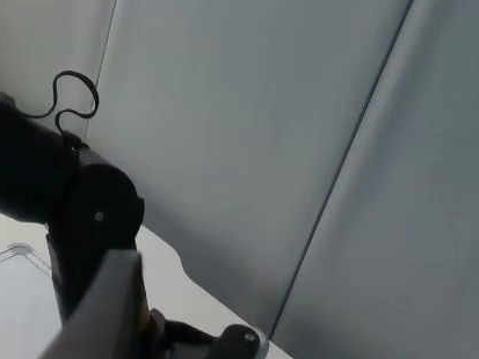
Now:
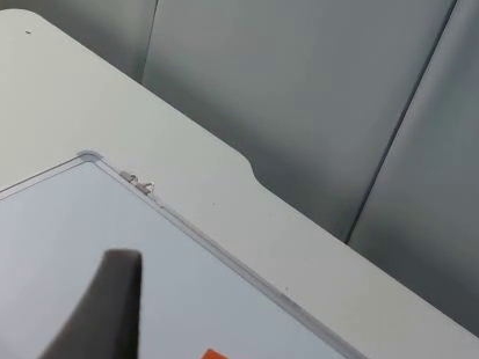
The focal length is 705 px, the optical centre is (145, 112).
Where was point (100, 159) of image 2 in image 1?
[31, 251]
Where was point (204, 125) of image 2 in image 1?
hidden
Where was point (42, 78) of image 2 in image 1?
out of view
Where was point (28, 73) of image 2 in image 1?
out of view
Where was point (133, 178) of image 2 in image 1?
hidden
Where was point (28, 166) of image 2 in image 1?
out of view
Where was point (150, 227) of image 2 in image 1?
hidden
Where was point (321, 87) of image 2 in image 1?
[246, 184]
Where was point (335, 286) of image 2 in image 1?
out of view
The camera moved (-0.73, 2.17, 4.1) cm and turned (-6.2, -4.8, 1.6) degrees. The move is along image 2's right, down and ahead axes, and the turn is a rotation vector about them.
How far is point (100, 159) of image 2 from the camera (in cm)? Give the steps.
Same point in image 1: (31, 251)
Lens distortion: small
Without the rotation = (31, 251) rotated by (6.2, 4.8, -1.6) degrees = (95, 174)
Disparity in y = 174 − 159 = 15 px
Pixels from centre = 174 − 112 = 62 px
Depth = (focal length × move down − pixels from centre × move ahead) ÷ disparity = (705 × 2.17 − 62 × 4.1) ÷ 15 = (1529.85 − 254.2) ÷ 15 = 1275.65 ÷ 15 = 85.0 cm
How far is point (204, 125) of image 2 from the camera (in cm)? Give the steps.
Same point in image 1: hidden, so can't triangulate
Depth ≈ 102.6 cm
